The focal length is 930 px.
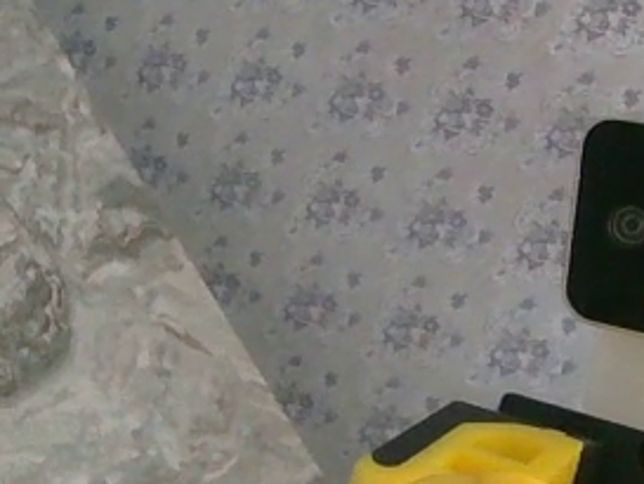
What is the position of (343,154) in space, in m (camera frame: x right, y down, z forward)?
(0.018, -0.069, 0.731)

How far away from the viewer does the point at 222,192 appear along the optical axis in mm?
782

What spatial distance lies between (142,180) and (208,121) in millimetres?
81

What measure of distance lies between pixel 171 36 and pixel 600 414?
25.63 inches

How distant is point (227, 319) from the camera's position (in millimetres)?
735

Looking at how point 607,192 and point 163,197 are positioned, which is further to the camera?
point 163,197

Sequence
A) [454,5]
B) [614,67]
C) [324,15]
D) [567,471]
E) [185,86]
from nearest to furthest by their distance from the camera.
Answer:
[567,471] → [614,67] → [454,5] → [324,15] → [185,86]

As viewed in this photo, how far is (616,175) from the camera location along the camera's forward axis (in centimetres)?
17.3

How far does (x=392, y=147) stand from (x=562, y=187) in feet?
0.44

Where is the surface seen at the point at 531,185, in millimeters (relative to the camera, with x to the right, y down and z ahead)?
(155, -42, 672)

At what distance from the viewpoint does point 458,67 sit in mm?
680

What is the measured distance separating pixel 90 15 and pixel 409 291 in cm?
35.8

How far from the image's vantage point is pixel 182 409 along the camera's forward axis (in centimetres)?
63.9

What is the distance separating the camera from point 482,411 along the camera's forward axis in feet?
0.56

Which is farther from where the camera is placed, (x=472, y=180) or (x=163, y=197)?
(x=163, y=197)

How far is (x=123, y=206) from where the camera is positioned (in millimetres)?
704

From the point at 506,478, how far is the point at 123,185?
0.65m

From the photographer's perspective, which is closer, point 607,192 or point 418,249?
point 607,192

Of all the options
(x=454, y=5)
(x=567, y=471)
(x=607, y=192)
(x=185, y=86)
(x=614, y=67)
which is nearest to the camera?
(x=567, y=471)

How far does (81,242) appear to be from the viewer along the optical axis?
2.132 ft

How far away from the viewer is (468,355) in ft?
2.35

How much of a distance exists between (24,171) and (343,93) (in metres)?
0.24

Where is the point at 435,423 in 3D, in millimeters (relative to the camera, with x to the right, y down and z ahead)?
(20, 32, 163)
